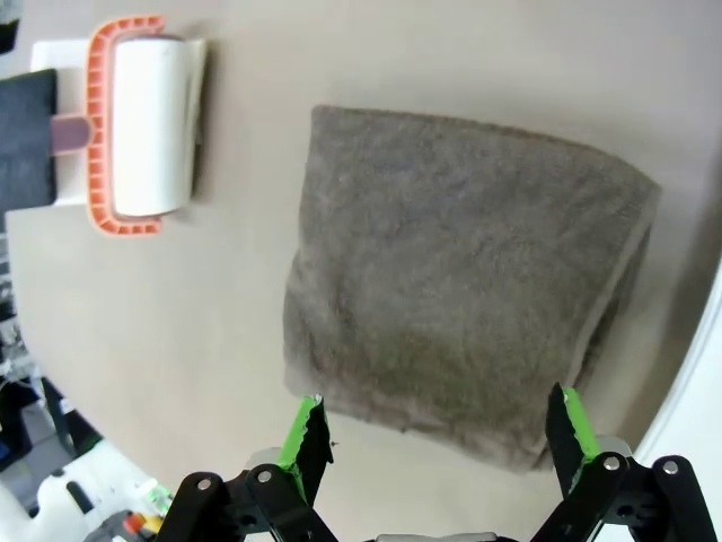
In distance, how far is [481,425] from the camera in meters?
0.18

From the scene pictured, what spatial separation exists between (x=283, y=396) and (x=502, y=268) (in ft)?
0.55

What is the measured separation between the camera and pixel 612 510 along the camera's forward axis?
7.5 cm

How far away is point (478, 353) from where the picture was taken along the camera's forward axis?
182 millimetres

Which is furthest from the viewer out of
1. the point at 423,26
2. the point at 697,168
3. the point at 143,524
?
the point at 143,524

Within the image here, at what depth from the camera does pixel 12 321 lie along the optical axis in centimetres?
160.7

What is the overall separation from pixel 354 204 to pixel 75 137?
0.560 ft

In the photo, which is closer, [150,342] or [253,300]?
[253,300]

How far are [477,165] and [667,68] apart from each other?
10.3 centimetres

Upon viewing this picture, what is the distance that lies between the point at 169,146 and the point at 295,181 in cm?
8.1

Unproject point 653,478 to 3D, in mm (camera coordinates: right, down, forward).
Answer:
(70, 46, 71)

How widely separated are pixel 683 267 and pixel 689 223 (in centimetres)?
2.0

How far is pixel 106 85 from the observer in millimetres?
186

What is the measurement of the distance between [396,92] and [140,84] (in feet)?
0.48

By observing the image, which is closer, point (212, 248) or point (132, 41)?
point (132, 41)

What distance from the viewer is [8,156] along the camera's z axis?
16.8 centimetres

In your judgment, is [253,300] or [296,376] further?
[253,300]

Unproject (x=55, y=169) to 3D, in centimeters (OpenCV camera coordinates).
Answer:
(-18.2, -6.9, 19.7)

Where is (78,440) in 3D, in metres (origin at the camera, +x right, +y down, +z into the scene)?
(-1.267, 0.721, 1.491)

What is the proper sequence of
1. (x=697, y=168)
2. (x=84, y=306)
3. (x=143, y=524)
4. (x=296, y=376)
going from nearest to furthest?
(x=697, y=168) → (x=296, y=376) → (x=84, y=306) → (x=143, y=524)

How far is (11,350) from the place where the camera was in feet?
5.18

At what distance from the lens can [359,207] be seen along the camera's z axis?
0.624ft

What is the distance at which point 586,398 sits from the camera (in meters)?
0.18
